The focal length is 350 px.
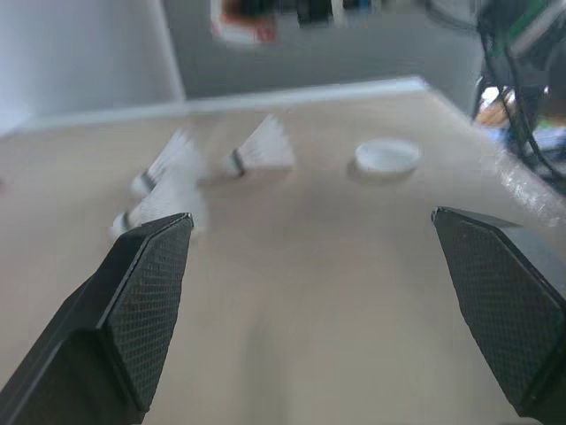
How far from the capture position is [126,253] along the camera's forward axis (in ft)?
0.23

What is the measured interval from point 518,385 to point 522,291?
1.8 centimetres

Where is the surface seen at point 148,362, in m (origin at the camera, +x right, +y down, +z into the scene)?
(-0.027, 0.030, 0.069)

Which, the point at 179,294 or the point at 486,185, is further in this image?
the point at 486,185

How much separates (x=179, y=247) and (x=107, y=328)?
0.04 meters

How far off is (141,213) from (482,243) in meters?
0.27

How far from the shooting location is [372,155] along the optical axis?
0.38 metres

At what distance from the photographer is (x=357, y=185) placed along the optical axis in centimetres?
33.8

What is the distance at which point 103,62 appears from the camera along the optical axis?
881 mm

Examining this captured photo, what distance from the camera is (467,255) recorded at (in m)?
0.08

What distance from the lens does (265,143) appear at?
38.4cm

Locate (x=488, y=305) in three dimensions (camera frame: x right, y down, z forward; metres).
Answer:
(0.045, 0.021, 0.076)

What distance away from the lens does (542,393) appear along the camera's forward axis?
0.06 metres

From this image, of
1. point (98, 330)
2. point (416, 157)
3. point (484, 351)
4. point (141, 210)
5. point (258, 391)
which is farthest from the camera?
point (416, 157)

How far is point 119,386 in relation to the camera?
0.06 metres

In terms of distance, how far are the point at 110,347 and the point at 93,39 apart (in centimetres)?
102.4

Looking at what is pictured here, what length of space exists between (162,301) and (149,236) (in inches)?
0.58

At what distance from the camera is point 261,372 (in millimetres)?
184

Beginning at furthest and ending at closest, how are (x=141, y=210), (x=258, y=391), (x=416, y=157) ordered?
(x=416, y=157), (x=141, y=210), (x=258, y=391)

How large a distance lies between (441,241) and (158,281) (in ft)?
0.25

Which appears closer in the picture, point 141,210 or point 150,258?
point 150,258

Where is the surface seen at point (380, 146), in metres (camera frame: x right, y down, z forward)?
(0.109, -0.073, 0.392)
